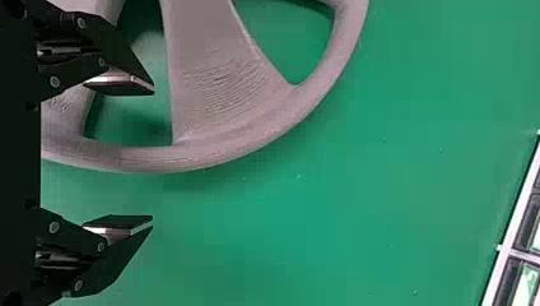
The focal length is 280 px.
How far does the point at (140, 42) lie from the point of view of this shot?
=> 0.201 m.
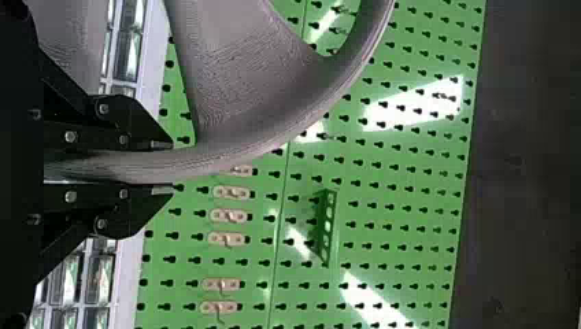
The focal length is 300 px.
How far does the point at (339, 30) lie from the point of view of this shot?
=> 0.696 m.
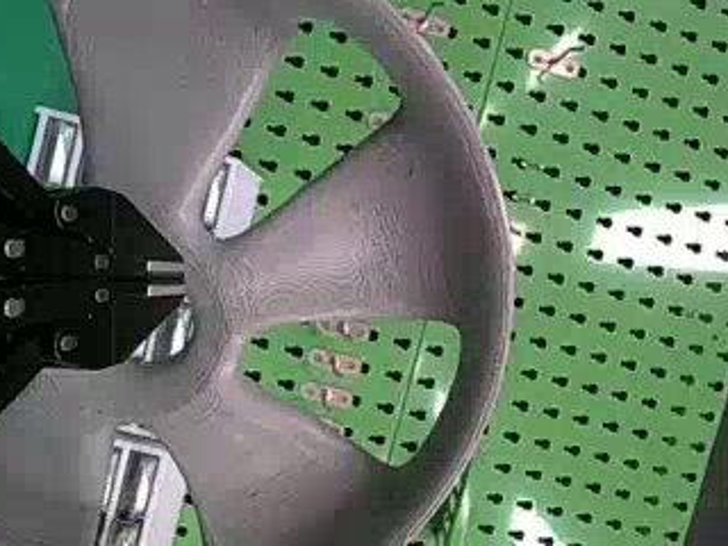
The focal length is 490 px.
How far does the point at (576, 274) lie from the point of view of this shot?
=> 0.722 m.
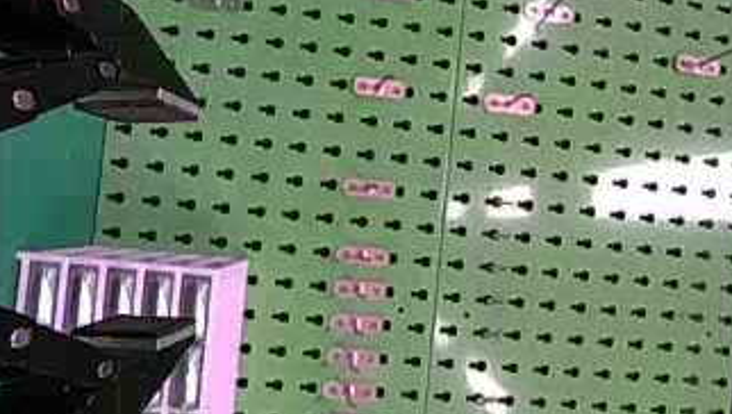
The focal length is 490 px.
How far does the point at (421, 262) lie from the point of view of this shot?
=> 0.742 m.
